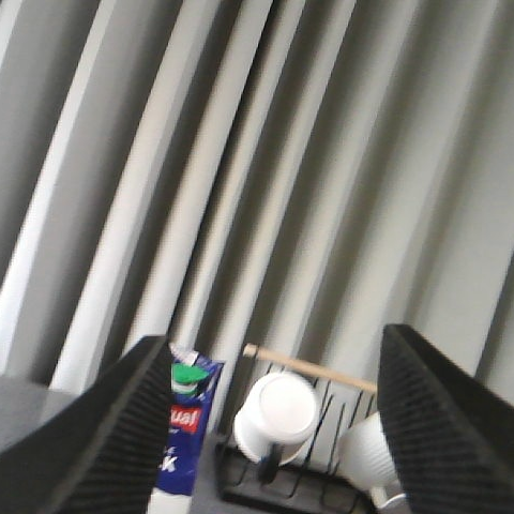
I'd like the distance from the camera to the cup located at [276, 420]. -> About 61 cm.
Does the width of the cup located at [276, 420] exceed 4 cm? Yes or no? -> yes
